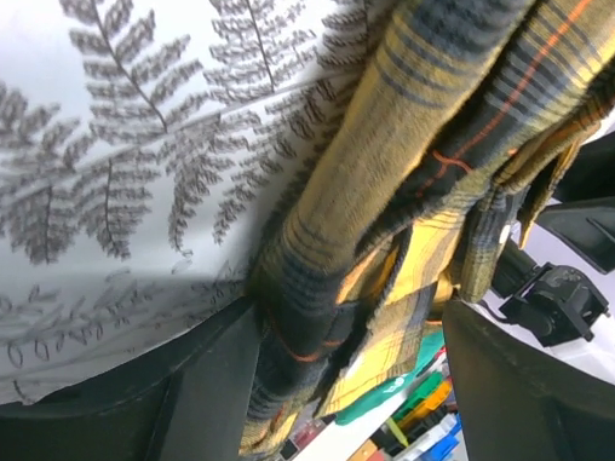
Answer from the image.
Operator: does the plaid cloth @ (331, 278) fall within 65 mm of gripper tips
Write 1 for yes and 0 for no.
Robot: 1
